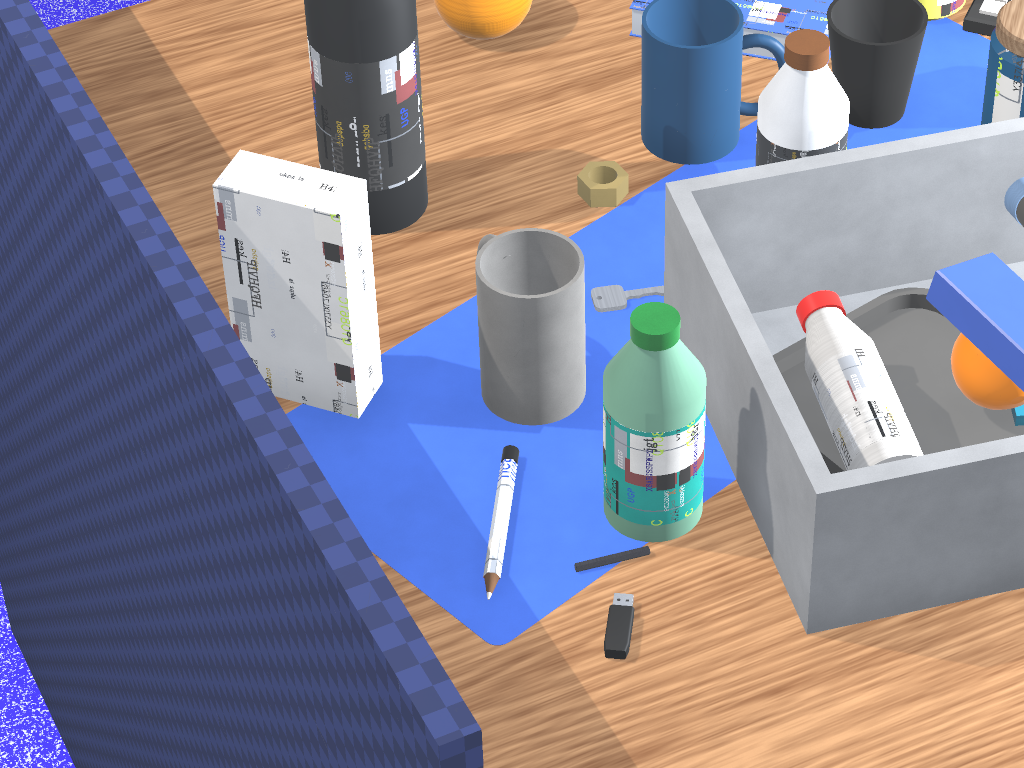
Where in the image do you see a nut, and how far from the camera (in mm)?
(603,184), 1925 mm

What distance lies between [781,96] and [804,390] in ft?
0.656

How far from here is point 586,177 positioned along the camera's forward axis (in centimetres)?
193.1

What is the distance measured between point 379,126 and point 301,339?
0.619 ft

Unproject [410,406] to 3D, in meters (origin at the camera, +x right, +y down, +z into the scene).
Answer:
(-0.067, 0.015, 1.783)

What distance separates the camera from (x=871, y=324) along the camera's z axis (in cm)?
182.2

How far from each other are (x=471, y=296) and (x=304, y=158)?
20.4 cm

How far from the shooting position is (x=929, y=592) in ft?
5.340

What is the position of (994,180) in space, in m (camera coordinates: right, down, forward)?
(0.326, -0.138, 1.813)

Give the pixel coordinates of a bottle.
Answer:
(853, 386)

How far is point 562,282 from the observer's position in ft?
5.776

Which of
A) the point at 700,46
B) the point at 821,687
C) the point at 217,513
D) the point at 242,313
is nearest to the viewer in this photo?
the point at 217,513

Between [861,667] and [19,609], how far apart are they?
3.390ft

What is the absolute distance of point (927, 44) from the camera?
6.785ft

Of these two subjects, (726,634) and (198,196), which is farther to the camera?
(198,196)

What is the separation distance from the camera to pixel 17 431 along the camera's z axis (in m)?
2.039

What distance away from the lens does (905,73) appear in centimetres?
195.8

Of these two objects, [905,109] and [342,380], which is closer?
[342,380]

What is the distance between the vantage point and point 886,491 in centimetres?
155.7
